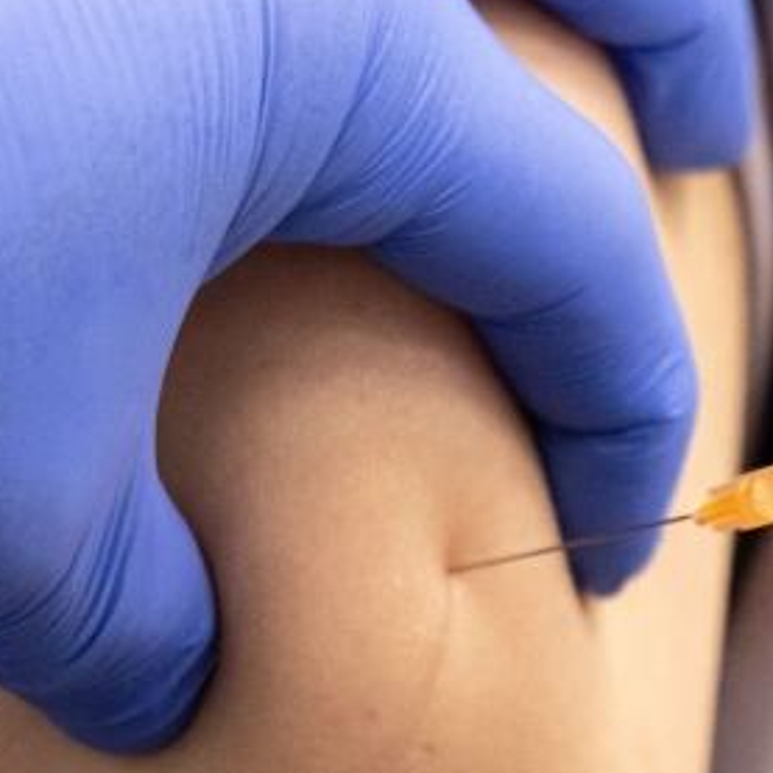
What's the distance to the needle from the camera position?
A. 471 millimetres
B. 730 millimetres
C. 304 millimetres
C. 304 millimetres
